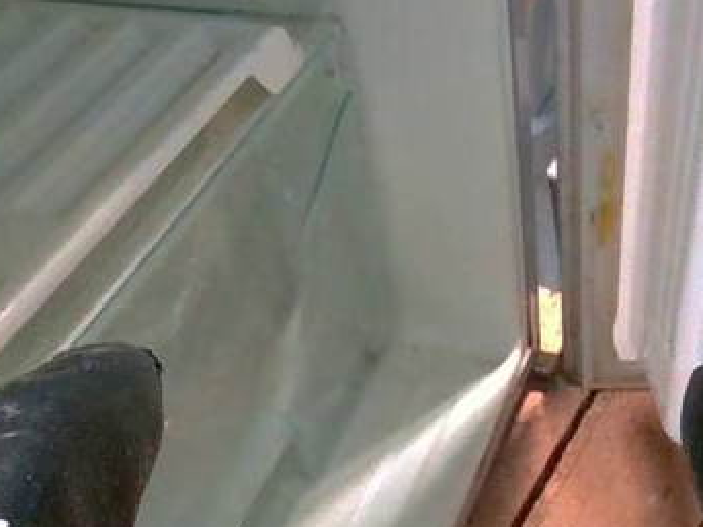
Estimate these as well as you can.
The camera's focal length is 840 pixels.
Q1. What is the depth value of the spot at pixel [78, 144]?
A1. 31.8 cm.

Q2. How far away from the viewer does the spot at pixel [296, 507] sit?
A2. 45.3 cm.

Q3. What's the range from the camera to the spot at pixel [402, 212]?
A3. 46.9 cm.

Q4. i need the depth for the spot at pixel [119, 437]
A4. 8.3 cm.

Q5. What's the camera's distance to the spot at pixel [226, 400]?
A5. 38.3 cm.

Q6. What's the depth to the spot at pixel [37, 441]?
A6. 6.9 cm.

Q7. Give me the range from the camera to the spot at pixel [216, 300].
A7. 35.6 cm.

